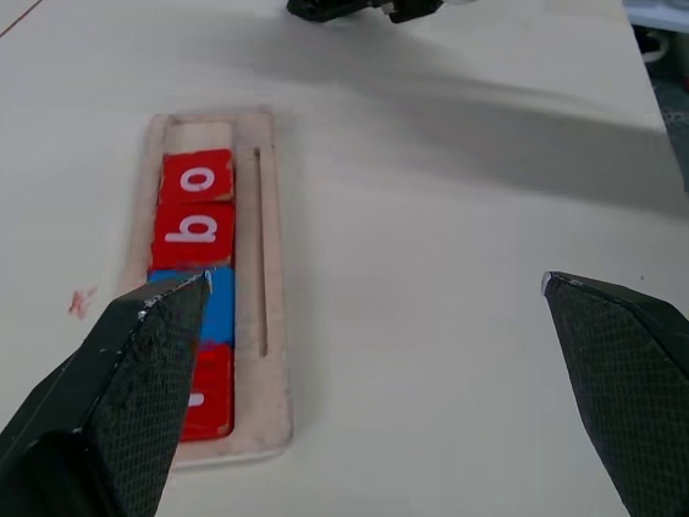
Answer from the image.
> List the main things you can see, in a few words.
letter tiles, wooden tray, white table, gripper fingers
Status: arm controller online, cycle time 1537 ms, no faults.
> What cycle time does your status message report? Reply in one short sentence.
The reported cycle time is 1537 ms.
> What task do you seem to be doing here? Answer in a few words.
arranging letter tiles, perhaps spelling a word
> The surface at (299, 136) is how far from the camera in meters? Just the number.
0.23
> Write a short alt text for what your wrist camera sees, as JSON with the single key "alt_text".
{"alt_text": "Red and blue letter tiles in a shallow wooden tray on a white table, seen between two dark gripper fingers"}
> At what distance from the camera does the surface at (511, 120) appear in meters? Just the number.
0.25
